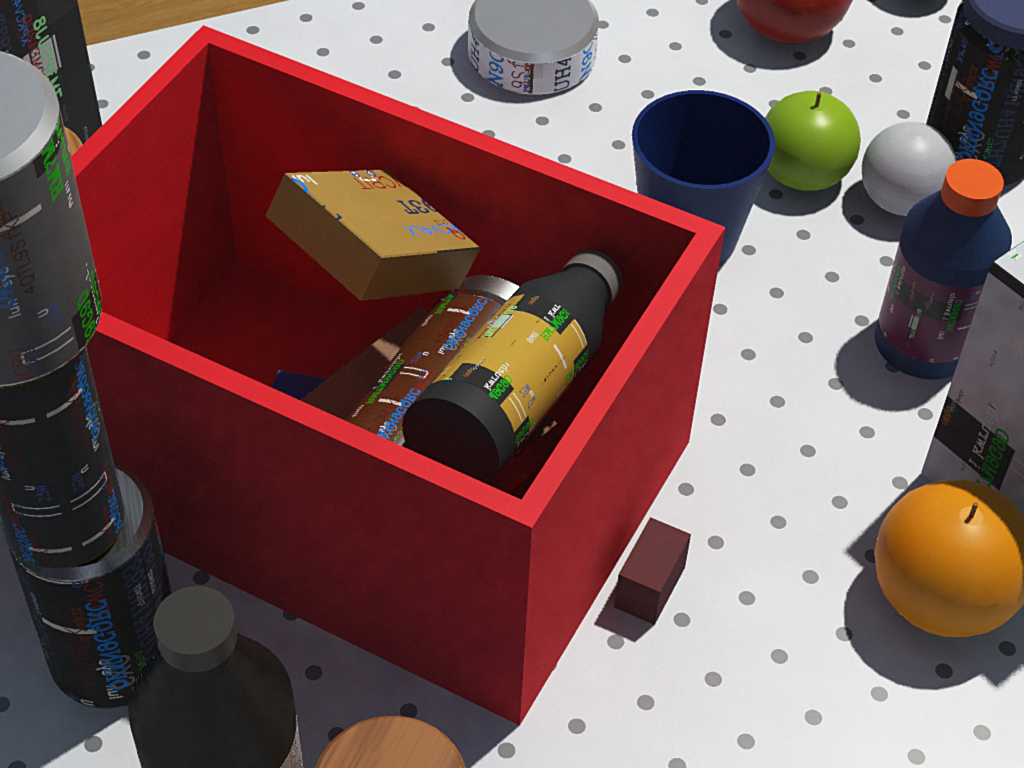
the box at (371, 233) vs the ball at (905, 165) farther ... The ball
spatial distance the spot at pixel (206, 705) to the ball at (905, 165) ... 23 inches
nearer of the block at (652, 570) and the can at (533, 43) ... The block
